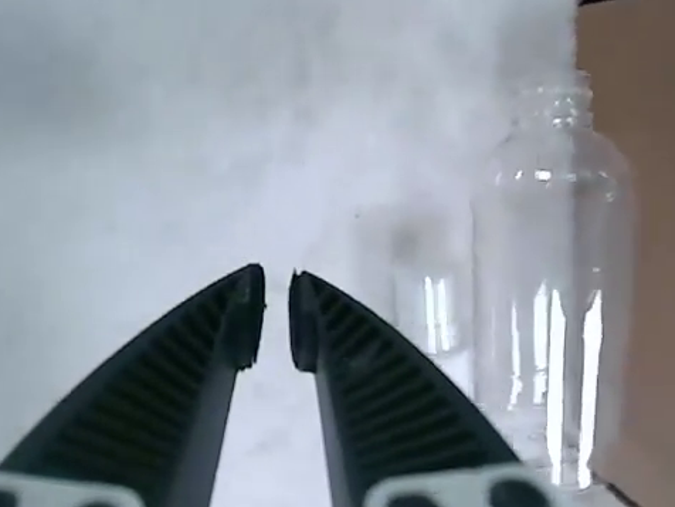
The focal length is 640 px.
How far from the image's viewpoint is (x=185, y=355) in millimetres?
109

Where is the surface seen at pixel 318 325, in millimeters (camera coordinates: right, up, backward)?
(-4, -14, -120)

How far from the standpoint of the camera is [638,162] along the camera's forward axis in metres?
0.18

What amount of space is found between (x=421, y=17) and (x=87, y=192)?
0.346ft

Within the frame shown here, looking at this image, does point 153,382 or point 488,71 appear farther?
point 488,71

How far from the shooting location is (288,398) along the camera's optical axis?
0.20m

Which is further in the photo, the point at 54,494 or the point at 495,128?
the point at 495,128

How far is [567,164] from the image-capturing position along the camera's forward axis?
0.681 feet

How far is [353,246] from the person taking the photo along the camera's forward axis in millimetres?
189

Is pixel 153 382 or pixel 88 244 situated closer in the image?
pixel 153 382

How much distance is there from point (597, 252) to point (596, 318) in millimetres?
25

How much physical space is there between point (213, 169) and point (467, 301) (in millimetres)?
90

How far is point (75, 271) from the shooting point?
16.8 cm

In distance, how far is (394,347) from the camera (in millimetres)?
113

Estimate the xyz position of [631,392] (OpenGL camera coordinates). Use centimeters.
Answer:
(8.9, -4.2, -20.1)

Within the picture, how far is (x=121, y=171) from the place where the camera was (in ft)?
0.55

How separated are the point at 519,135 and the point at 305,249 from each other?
76 millimetres
